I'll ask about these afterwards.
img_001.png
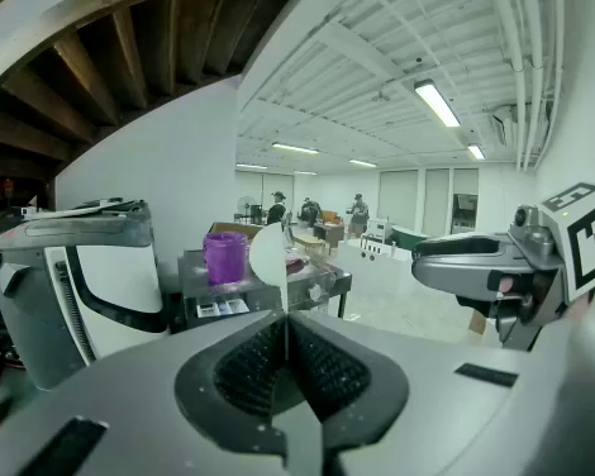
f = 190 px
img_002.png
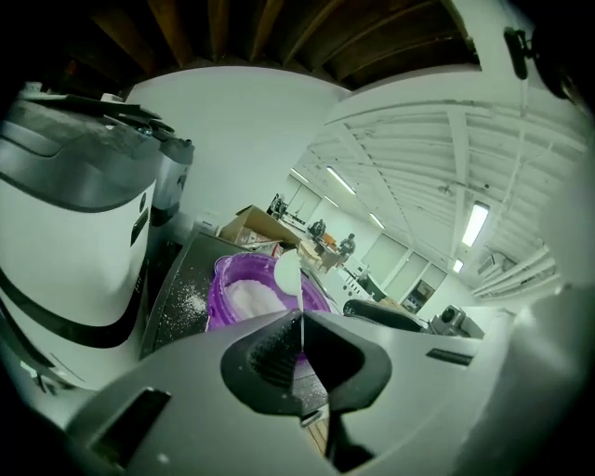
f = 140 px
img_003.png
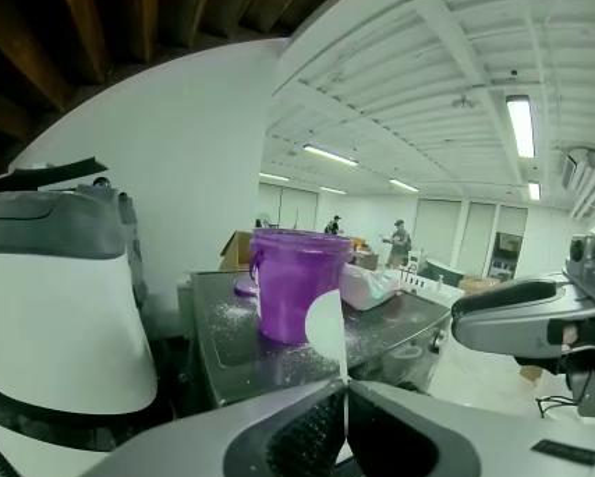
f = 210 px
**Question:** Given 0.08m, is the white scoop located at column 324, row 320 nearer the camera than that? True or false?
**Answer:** false

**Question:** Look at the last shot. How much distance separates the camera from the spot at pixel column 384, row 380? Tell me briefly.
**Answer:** 0.29m or so.

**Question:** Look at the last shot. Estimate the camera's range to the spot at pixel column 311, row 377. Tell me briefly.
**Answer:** 0.23m or so.

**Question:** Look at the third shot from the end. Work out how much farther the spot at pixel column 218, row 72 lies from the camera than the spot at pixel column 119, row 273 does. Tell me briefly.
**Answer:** Close to 0.88m.

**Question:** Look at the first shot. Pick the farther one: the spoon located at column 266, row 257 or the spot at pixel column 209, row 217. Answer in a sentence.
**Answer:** The farther one is the spot at pixel column 209, row 217.

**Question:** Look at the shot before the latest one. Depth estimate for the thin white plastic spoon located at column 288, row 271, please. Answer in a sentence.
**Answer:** The camera is 0.13m from the thin white plastic spoon located at column 288, row 271.

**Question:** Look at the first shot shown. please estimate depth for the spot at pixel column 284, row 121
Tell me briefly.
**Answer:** 3.11m.

